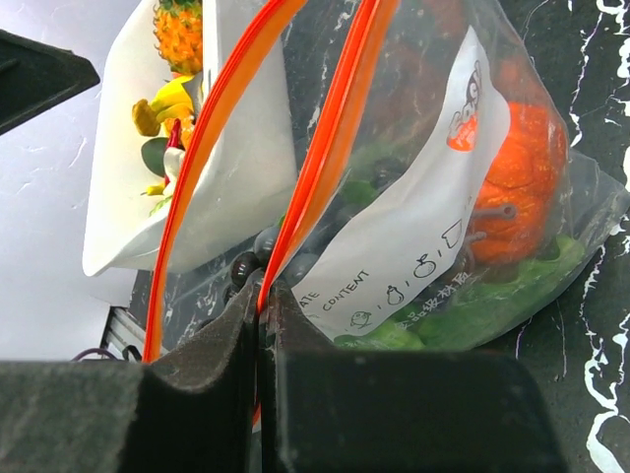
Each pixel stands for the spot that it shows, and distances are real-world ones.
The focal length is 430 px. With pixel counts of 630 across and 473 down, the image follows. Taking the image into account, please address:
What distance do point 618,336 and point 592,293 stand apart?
0.029 m

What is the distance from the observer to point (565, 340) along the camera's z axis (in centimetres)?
28.4

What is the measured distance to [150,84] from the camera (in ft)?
2.349

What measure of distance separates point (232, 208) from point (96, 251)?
24.2 centimetres

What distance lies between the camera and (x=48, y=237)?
0.705m

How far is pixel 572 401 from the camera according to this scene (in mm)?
273

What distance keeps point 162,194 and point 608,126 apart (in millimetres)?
555

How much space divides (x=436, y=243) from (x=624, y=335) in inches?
7.51

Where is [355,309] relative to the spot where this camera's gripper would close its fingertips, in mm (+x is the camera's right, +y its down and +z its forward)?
(33, 7, 5)

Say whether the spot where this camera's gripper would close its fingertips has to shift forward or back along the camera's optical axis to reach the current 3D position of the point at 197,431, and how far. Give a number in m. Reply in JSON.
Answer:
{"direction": "back", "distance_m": 0.097}

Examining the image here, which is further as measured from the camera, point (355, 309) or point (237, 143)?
point (237, 143)

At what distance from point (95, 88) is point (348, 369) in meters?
0.830

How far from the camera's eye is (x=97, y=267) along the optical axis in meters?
0.510

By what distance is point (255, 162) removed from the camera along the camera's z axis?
1.408 ft

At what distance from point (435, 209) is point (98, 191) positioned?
57.2 centimetres

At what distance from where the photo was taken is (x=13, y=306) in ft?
2.241

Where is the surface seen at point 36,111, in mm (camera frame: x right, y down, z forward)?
(-133, -60, 195)

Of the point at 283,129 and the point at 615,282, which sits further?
the point at 283,129

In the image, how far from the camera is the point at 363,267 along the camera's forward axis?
14.6 cm

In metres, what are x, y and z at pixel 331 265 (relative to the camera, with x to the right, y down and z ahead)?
(0.005, 0.010, 0.144)

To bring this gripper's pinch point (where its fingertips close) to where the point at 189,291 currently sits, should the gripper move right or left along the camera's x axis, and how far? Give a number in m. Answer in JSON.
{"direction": "left", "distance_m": 0.170}

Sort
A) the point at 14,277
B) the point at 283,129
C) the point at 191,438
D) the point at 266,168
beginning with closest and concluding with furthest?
the point at 191,438, the point at 266,168, the point at 283,129, the point at 14,277

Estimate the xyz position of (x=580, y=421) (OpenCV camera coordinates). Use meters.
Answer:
(0.161, 0.113, 0.268)

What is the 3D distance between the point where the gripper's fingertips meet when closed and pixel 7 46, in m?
0.162

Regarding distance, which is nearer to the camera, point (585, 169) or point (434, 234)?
point (434, 234)

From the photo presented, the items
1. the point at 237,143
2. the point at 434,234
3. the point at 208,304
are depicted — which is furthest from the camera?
the point at 208,304

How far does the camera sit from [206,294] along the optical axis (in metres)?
0.589
